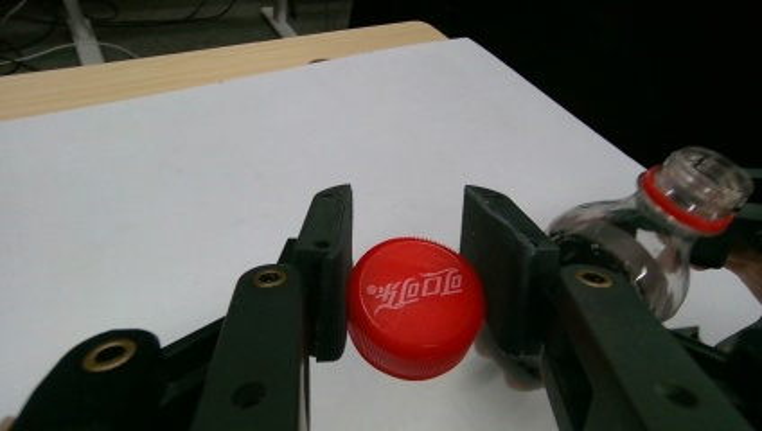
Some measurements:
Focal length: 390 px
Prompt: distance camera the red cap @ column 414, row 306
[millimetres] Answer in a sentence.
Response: The red cap @ column 414, row 306 is at a depth of 86 millimetres.

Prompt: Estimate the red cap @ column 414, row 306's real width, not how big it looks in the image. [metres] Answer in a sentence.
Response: The real-world width of the red cap @ column 414, row 306 is close to 0.030 metres.

